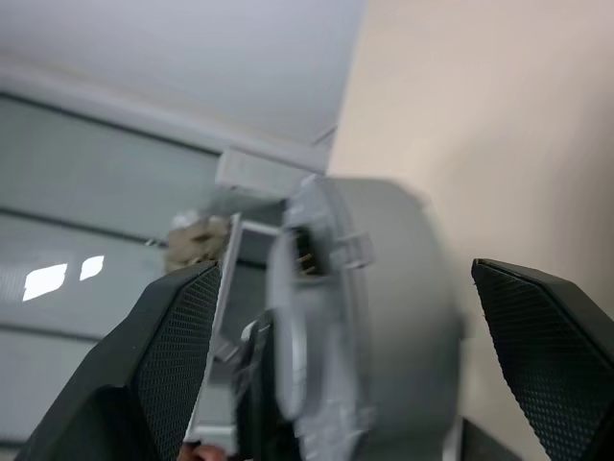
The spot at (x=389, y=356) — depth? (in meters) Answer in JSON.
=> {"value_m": 0.083}
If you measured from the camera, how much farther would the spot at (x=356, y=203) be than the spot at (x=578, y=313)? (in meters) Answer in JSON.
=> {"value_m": 0.031}
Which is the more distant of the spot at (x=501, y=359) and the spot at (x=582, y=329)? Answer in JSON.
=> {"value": "spot at (x=501, y=359)"}
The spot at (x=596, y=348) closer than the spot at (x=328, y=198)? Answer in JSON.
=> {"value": true}
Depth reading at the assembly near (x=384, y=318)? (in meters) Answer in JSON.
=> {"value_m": 0.083}
